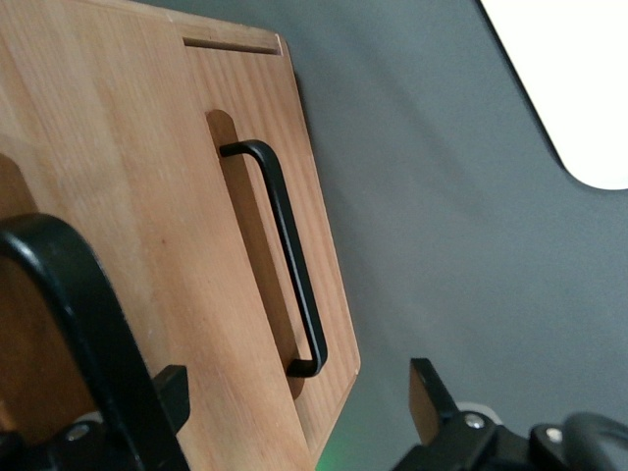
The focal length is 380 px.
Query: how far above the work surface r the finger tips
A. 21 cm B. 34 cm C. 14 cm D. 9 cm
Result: A
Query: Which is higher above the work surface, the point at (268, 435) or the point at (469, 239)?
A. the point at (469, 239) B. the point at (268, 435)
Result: B
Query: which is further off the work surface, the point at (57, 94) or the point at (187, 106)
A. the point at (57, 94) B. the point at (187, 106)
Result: A
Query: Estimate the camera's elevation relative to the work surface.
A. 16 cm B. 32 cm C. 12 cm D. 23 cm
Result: B
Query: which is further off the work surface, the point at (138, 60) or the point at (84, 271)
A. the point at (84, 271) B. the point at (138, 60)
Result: A
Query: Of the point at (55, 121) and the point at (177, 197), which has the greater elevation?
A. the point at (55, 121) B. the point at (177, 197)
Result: A
